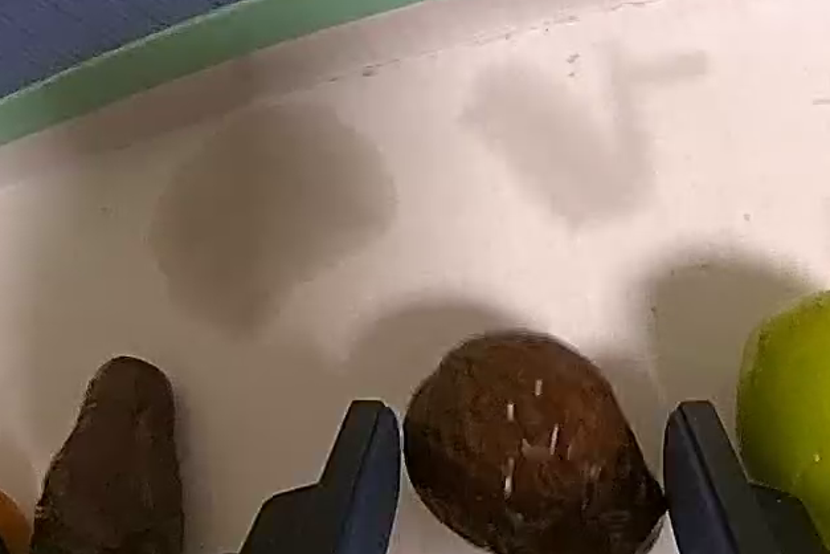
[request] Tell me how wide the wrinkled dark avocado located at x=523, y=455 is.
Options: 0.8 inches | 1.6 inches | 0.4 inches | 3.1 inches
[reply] 1.6 inches
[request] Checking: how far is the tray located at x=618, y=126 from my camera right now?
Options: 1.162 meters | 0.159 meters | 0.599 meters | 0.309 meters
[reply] 0.159 meters
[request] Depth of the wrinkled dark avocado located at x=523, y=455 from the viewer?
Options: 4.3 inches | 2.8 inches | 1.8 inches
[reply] 4.3 inches
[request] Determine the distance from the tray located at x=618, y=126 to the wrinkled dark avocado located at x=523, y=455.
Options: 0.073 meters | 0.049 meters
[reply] 0.073 meters
